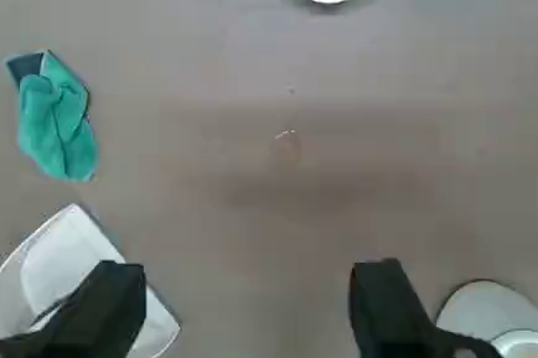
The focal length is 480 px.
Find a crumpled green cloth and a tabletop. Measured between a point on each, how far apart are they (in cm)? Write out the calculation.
Crumpled green cloth: at (53, 122), depth ≈ 56.5 cm
Tabletop: at (475, 114), depth ≈ 58.4 cm
Gap across the image ≈ 50.6 cm
Depth gap = 58.4 − 56.5 = 1.9 cm
Distance = √(gap across the image² + depth gap²) = √(50.6² + 1.9²) = 50.6 cm
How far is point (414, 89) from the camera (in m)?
0.580
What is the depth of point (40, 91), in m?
0.556
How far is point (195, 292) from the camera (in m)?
0.640
